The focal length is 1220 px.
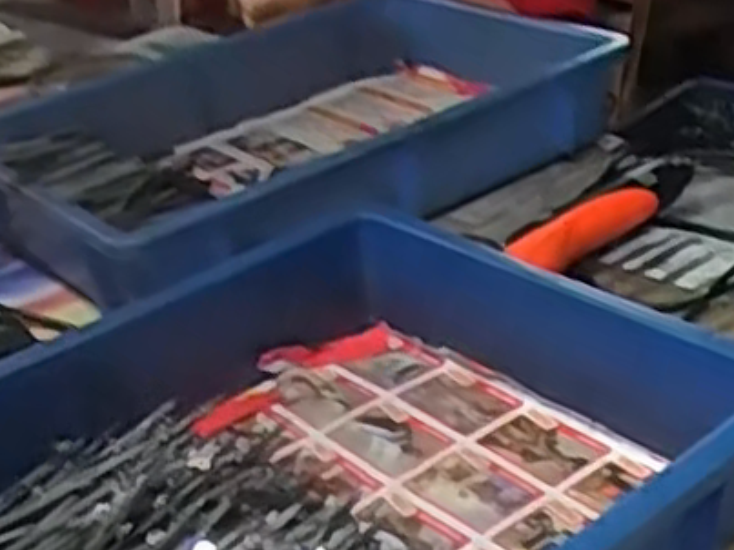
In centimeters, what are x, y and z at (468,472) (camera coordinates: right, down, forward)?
(4.9, 9.4, 58.3)

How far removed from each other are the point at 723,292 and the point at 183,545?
383 mm

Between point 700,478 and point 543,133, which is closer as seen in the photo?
point 700,478

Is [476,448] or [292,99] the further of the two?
[292,99]

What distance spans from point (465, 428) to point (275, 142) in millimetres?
412

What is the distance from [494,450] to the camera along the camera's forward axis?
59.8 centimetres

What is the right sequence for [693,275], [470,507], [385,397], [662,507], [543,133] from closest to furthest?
[662,507]
[470,507]
[385,397]
[693,275]
[543,133]

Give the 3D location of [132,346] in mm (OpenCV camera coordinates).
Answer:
(-120, 37, 629)

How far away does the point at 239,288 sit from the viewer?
66.9cm

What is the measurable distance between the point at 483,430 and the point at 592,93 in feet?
1.179

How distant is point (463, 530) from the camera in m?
0.550

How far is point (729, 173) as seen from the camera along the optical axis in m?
0.839

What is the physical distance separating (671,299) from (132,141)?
468 mm

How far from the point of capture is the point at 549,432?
0.611m

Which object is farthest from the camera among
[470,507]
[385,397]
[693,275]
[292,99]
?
[292,99]

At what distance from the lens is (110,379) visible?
0.623m

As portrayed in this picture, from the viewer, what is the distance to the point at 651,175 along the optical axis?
797mm

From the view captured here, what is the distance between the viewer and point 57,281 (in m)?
0.800

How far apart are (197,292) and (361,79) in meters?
0.459

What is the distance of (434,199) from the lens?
2.712ft

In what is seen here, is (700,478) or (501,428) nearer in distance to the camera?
(700,478)

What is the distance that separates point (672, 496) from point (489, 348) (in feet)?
0.696

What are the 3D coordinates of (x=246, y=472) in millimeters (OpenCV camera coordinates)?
(-50, 82, 508)
